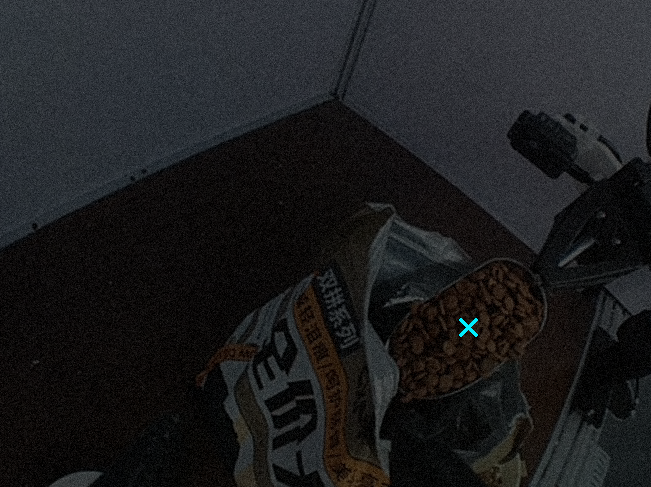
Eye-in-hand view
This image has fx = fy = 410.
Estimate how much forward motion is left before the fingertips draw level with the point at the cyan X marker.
about 10.6 cm
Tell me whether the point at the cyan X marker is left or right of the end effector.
right
